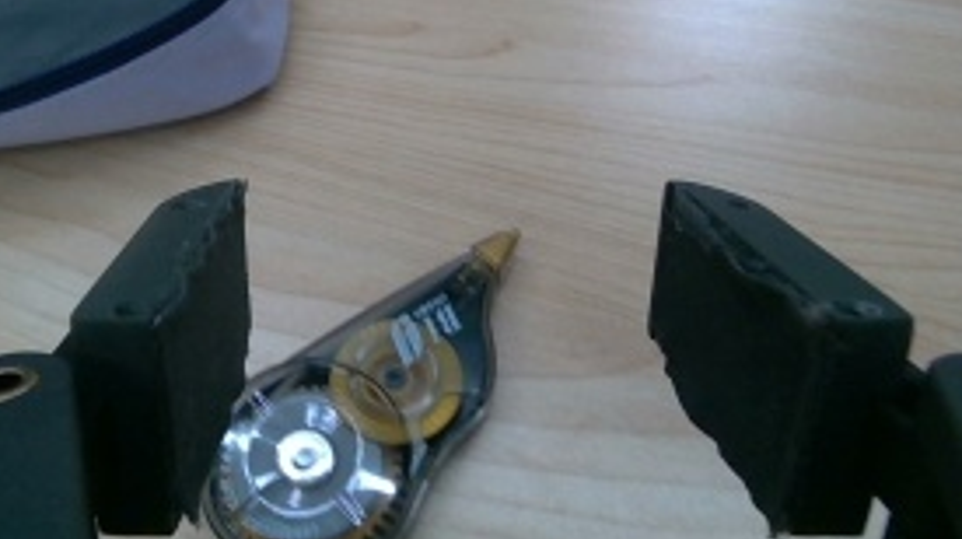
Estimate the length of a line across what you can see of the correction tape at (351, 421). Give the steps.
Real size ≈ 4.1 cm
Edge pixels: (305, 348), (454, 446)
Apparent size = √((454 − 305)² + (446 − 348)²) = 178 px
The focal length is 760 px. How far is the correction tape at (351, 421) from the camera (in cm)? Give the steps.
Distance = focal length × real size ÷ apparent size = 760 × 4.1 ÷ 178 = 17.5 cm
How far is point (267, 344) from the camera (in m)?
0.20
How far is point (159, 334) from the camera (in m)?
0.07
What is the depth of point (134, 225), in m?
0.23
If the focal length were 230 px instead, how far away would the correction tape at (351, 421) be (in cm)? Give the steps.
Distance = focal length × real size ÷ apparent size = 230 × 4.1 ÷ 178 = 5.3 cm
